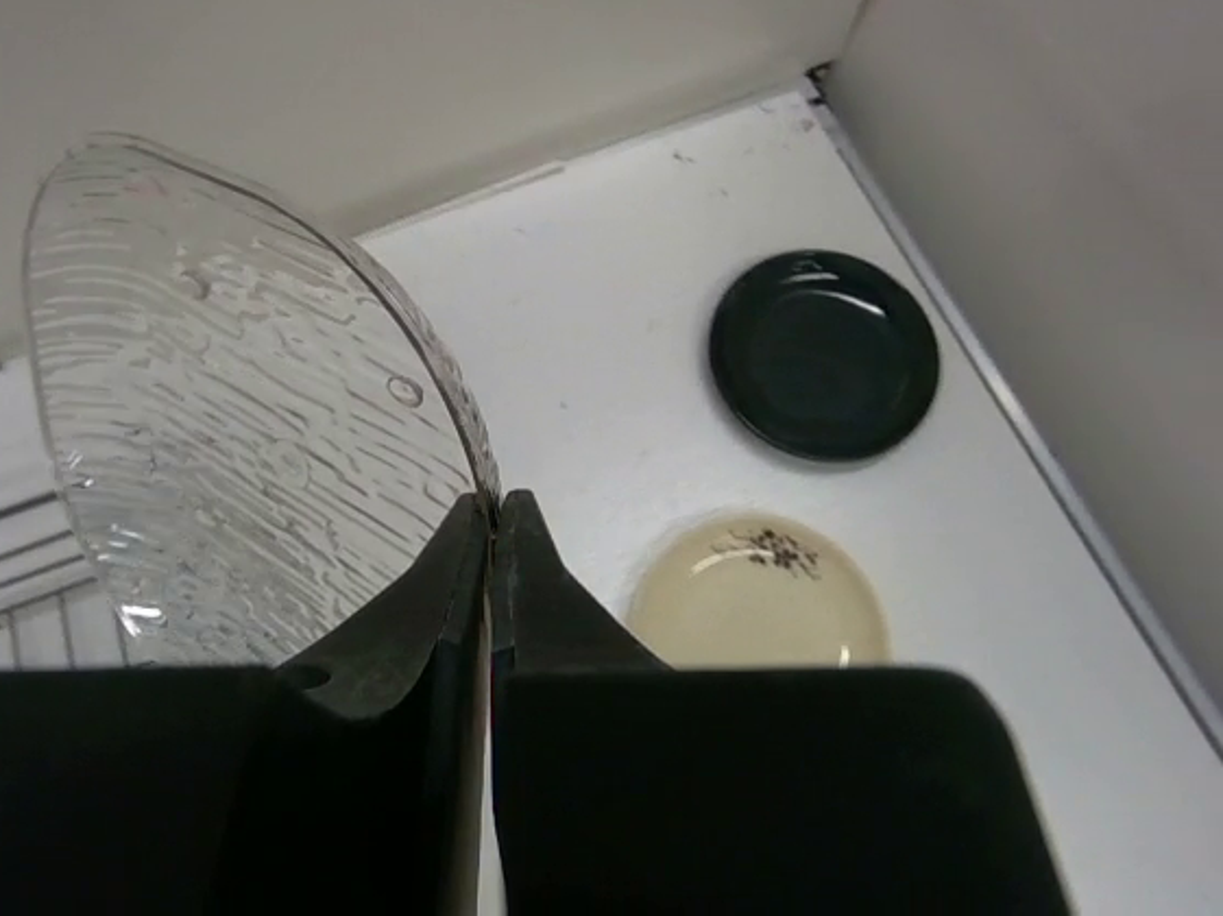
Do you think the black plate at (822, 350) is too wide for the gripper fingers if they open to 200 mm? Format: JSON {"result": false}
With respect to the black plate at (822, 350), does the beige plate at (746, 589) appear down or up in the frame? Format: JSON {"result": "down"}
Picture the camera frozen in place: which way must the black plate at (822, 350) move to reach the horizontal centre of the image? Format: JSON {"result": "left"}
